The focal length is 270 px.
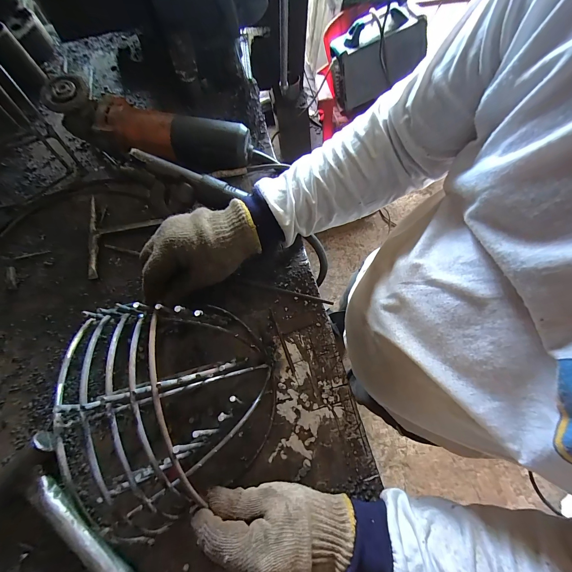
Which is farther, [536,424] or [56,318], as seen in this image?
[56,318]

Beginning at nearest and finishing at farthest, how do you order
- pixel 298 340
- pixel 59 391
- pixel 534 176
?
pixel 534 176 < pixel 59 391 < pixel 298 340

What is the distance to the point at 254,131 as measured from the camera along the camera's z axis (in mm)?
453

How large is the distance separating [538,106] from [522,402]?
0.641 feet

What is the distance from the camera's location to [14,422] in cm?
33.0

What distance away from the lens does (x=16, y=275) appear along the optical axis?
38.1 centimetres

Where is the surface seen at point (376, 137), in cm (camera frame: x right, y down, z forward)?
(9.4, -15.5, 28.6)

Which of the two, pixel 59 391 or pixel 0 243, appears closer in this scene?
pixel 59 391

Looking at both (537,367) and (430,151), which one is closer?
(537,367)

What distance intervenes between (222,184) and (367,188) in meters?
0.189

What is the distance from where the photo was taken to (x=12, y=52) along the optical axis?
42.5 cm

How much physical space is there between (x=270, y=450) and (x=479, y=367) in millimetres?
234

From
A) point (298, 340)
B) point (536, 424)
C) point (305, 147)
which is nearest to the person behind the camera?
point (536, 424)

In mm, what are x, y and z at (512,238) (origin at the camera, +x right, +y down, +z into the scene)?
(152, -32, 185)

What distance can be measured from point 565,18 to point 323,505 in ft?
1.255

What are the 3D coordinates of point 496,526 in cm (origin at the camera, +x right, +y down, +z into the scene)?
(17.6, 20.1, 23.0)

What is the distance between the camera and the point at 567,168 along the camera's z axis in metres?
0.151

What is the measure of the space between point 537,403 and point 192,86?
1.969 feet

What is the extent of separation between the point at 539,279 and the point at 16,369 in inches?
21.18

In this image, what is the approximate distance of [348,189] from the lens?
30.8 centimetres

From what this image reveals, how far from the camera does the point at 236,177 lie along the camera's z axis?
0.430 meters

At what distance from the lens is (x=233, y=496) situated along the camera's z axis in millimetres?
259

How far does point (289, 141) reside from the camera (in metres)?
1.412
